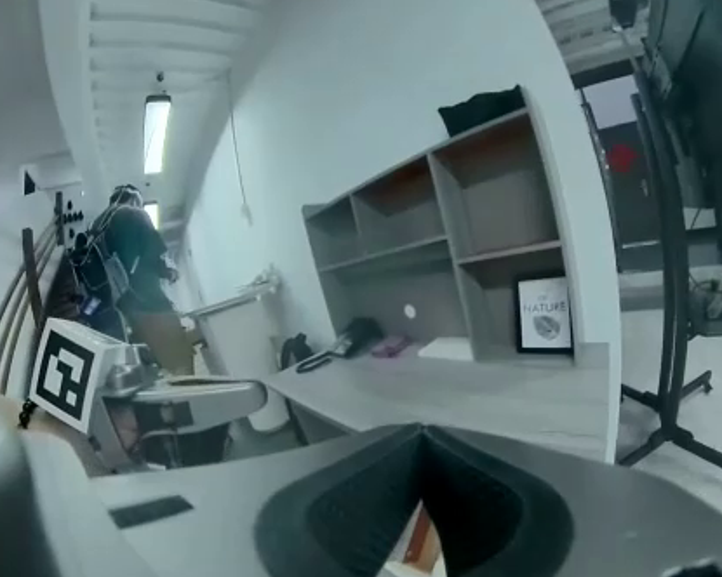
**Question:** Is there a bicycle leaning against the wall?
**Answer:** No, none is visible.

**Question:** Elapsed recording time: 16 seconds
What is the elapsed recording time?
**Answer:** The elapsed recording time is 16 seconds.

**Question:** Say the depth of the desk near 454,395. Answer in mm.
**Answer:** 503

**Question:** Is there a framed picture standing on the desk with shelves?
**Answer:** Yes, a framed picture is standing on the desk.

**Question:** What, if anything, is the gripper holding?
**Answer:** Nothing is visibly held.

